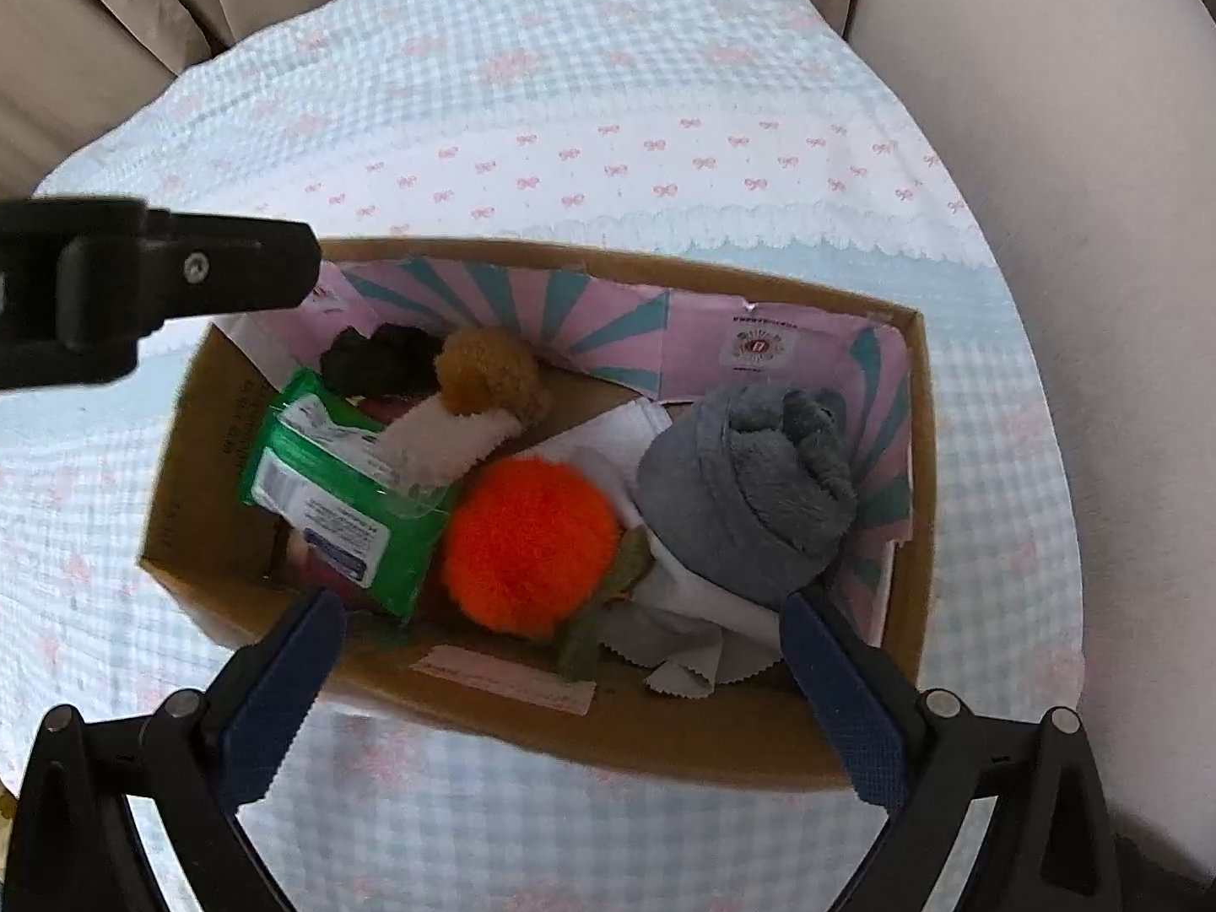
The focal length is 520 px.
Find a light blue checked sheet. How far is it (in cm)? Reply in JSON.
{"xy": [647, 94], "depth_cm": 32.9}
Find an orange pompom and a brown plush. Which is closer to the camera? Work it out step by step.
Orange pompom: pixel (530, 539), depth ≈ 17.0 cm
Brown plush: pixel (488, 368), depth ≈ 20.6 cm
Comparison: 17.0 < 20.6
Closer to the camera: orange pompom
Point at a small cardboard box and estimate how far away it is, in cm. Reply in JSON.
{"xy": [216, 551], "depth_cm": 21.7}
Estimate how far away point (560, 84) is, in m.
0.343
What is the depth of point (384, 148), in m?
0.349
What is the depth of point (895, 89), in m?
0.447
